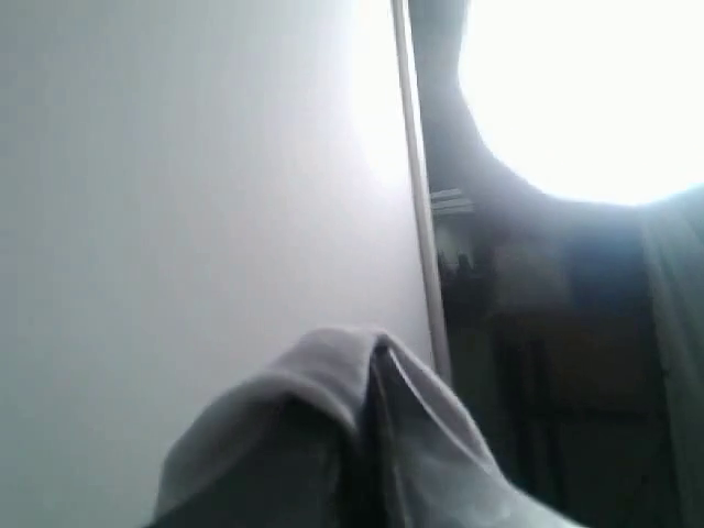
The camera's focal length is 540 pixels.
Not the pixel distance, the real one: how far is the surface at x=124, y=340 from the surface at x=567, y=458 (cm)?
234.1 centimetres
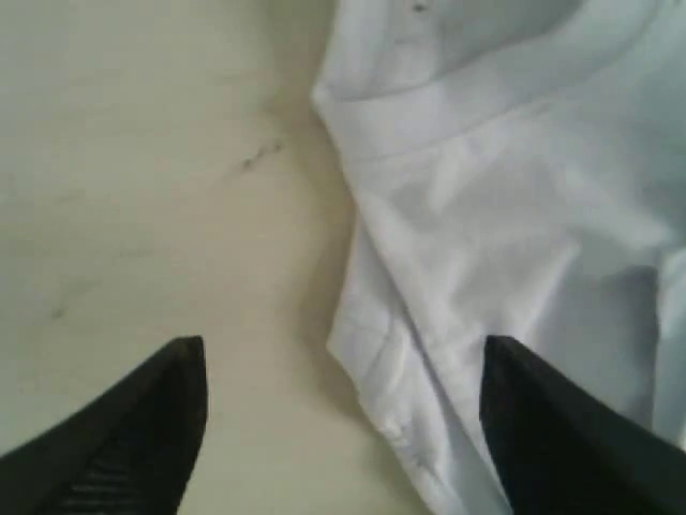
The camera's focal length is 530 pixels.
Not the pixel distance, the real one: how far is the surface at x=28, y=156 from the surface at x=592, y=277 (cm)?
18.1 centimetres
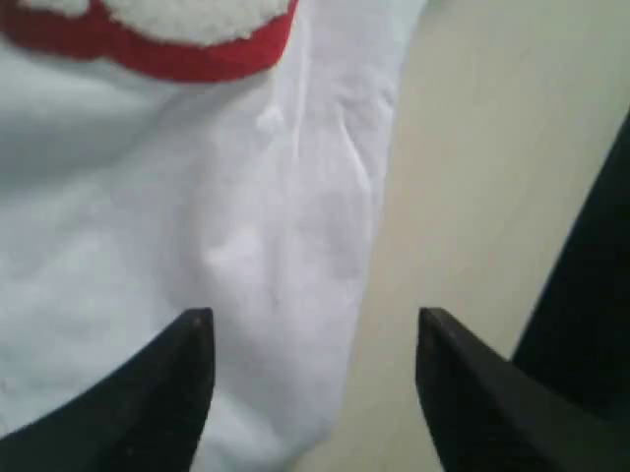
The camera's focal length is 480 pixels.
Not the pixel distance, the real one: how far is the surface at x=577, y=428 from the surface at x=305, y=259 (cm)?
12.9 centimetres
